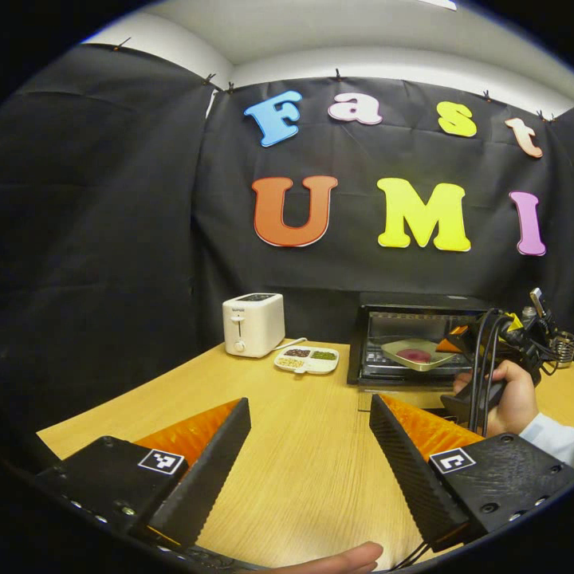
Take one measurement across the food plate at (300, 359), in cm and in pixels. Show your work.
Real size ≈ 14.8 cm
Edges: (275, 357), (337, 362)
Size in pixels = √((337 - 275)² + (362 - 357)²) = 62 px
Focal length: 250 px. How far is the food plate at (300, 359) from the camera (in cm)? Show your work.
Depth = focal length × real size / size in pixels = 250 × 14.8 / 62 = 59.7 cm
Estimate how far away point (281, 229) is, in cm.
83.5
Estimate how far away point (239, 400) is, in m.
0.135
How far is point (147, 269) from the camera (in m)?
0.656
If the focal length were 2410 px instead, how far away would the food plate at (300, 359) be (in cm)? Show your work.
Depth = focal length × real size / size in pixels = 2410 × 14.8 / 62 = 575.3 cm
